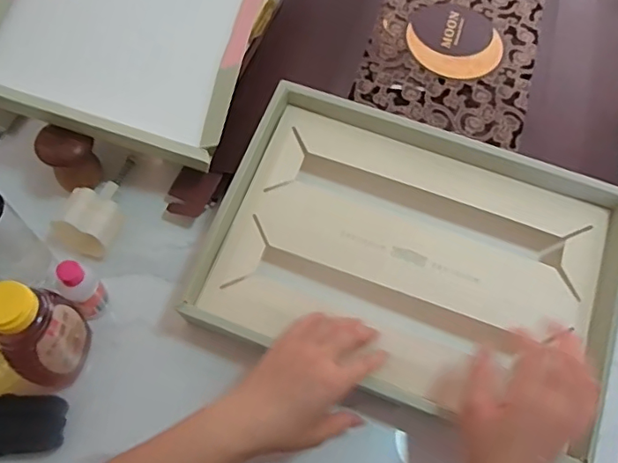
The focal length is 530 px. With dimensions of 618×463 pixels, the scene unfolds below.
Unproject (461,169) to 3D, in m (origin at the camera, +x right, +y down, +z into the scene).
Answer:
(0.178, -0.073, 0.638)

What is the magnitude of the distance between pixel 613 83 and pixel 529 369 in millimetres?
506

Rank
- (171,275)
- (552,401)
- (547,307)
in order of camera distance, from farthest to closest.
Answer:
(171,275), (547,307), (552,401)

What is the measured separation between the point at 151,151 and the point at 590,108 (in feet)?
1.869

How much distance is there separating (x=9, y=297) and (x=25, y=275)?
0.432 feet

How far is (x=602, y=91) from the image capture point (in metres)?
0.738

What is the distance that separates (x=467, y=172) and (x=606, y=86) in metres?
0.272

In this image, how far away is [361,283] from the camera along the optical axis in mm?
552

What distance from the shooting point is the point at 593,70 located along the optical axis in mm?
749

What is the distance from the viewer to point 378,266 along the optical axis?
0.555m

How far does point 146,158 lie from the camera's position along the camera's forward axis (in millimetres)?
645

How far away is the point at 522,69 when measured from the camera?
28.10 inches

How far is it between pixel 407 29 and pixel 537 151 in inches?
9.26

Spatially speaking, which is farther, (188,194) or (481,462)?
(188,194)

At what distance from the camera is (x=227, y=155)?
63.5cm

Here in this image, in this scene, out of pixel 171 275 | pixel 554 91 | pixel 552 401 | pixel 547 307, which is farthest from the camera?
pixel 554 91

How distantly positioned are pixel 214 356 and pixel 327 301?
13.7 cm

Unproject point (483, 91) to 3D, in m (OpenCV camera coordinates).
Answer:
(0.220, -0.178, 0.691)

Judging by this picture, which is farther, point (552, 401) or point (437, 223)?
point (437, 223)

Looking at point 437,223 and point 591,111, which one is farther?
point 591,111

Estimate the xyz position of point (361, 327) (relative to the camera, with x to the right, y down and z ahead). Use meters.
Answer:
(0.047, 0.090, 0.498)

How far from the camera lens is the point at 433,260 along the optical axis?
55.4 cm

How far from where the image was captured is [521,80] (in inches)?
27.80
